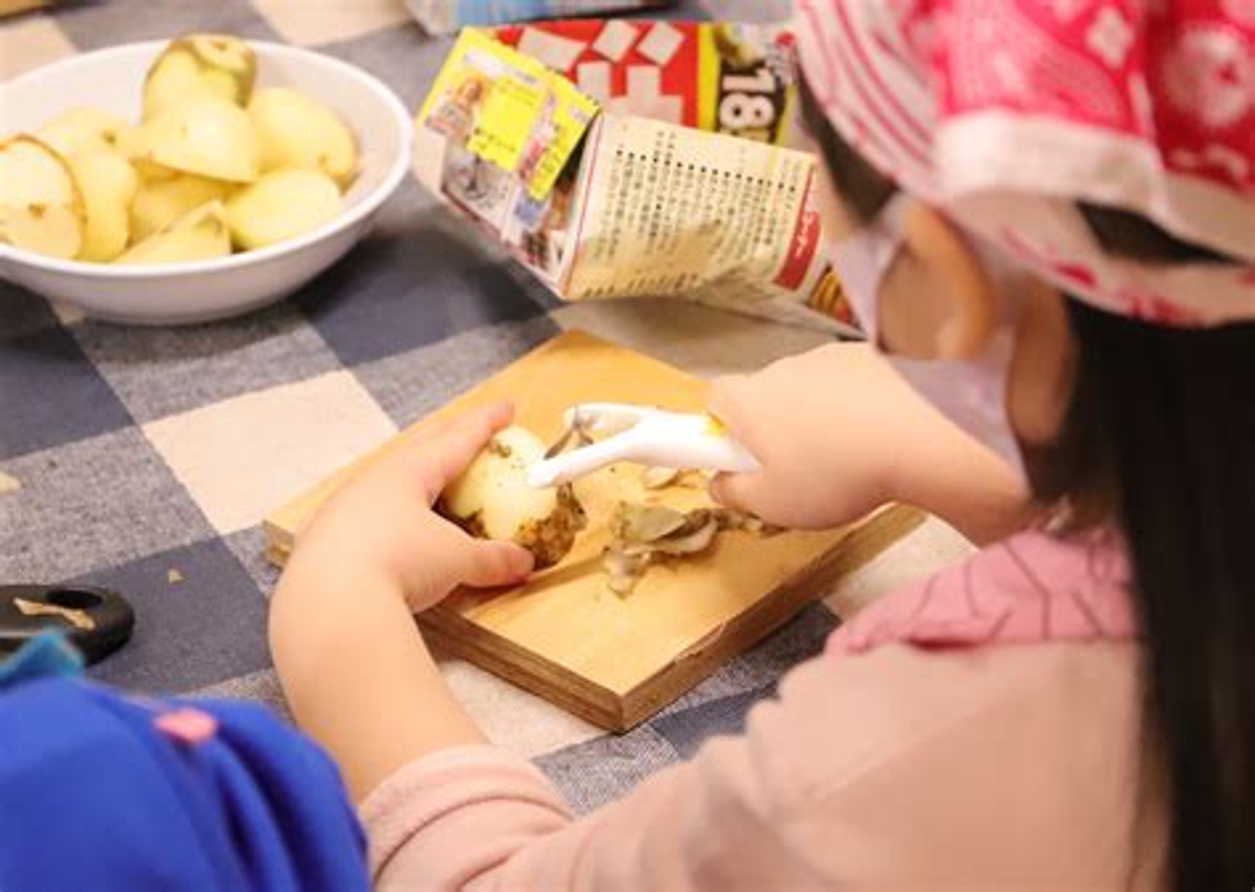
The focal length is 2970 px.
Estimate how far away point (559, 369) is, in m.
1.37
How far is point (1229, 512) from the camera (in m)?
0.93
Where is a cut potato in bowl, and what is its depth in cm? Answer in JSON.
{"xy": [202, 138], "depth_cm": 141.8}
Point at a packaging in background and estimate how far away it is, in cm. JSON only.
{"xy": [634, 165], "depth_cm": 138.3}
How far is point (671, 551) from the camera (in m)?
1.25
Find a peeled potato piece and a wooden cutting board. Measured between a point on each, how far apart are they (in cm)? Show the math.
Peeled potato piece: pixel (514, 498), depth ≈ 124.9 cm
Wooden cutting board: pixel (578, 602), depth ≈ 123.0 cm
Difference in the image plane ≈ 5.0 cm
Depth difference = 124.9 - 123.0 = 1.9 cm
Straight-line distance = sqrt(difference in the image plane^2 + depth difference^2) = sqrt(5.0^2 + 1.9^2) = 5.3 cm
